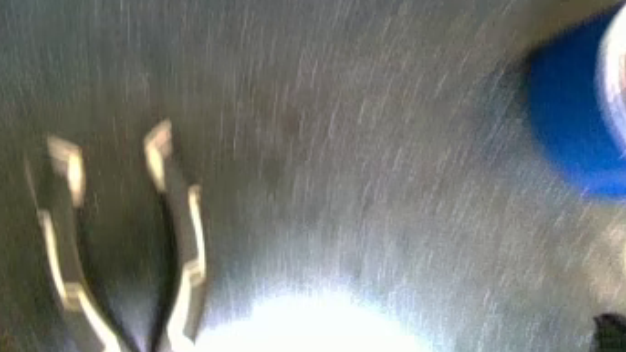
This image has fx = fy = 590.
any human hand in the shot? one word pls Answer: No
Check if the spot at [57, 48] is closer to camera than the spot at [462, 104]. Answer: yes
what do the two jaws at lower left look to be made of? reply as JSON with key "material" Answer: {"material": "metal"}
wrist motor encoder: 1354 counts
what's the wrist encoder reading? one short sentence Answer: The wrist motor encoder reads 1354 counts.
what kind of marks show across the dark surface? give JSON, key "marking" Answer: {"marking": "fine light streaks"}
